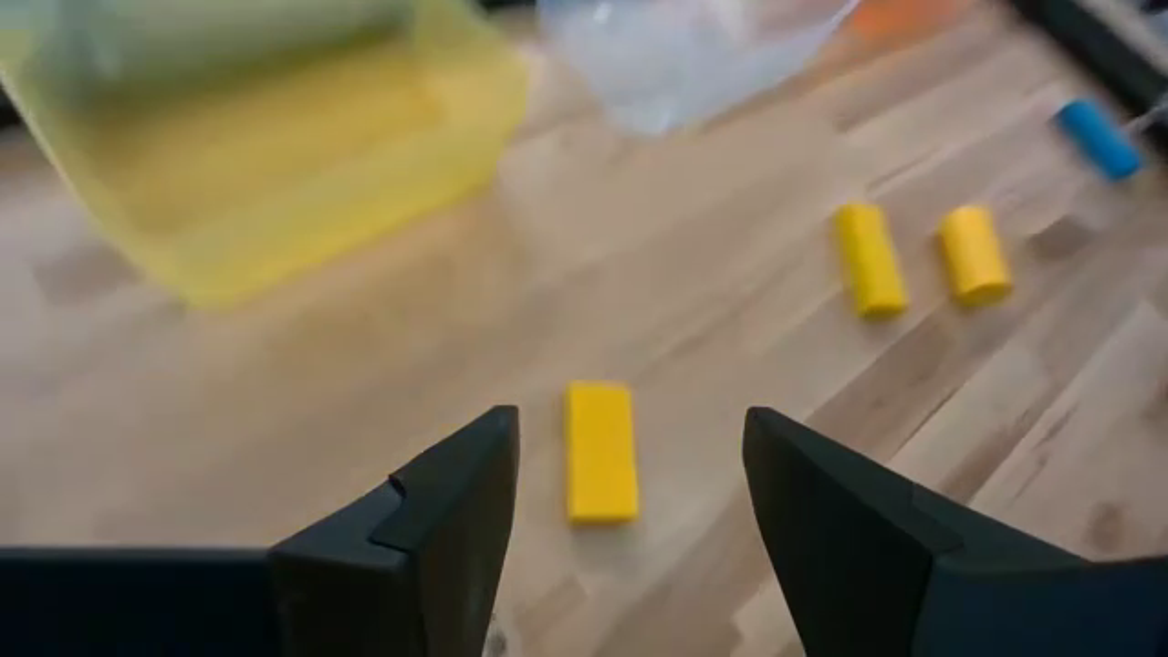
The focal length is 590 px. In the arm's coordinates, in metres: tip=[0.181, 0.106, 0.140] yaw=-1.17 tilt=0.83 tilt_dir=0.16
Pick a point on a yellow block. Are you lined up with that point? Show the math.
Yellow block: at (599, 453)
Spot straight below the gripper: (517, 541)
Offset right in the picture ≈ 0.033 m
Offset up in the picture ≈ 0.038 m
Picture right, in the arm's axes = (cos(yaw), sin(yaw)) = (cos(-1.17), sin(-1.17)) = (0.390, -0.921)
Picture up, in the arm's axes = (-sin(yaw), cos(yaw)) = (0.921, 0.390)
Move = offset right · picture right + offset up · picture up = 0.033 · (0.390, -0.921) + 0.038 · (0.921, 0.390) = (0.048, -0.016) m
New position = tip + move = (0.181, 0.106) + (0.048, -0.016) = (0.229, 0.090) m
Distance to move = √(0.048² + (-0.016)²) = 0.051 m
Lined up (within 0.02 m)? 0.051 ≥ 0.02, so no
